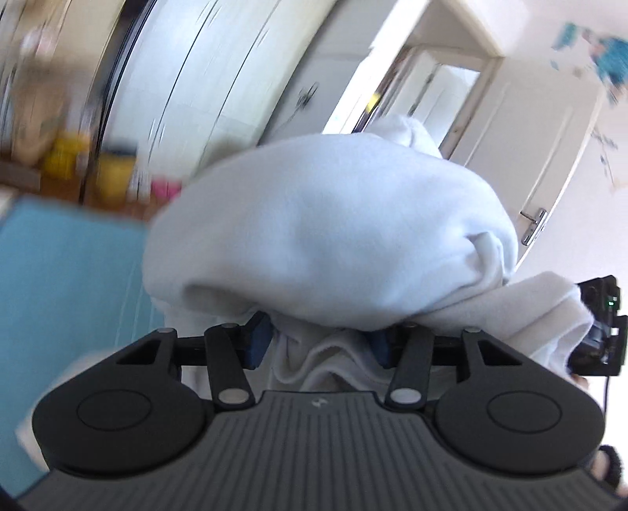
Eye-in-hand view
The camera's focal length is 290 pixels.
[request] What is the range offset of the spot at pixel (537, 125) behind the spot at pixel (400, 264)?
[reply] about 4.1 feet
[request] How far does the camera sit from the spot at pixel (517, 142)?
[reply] about 4.8 feet
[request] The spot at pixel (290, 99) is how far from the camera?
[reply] about 5.8 feet
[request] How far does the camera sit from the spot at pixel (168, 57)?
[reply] about 3.9 feet
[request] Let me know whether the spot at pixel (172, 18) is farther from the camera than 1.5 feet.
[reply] yes
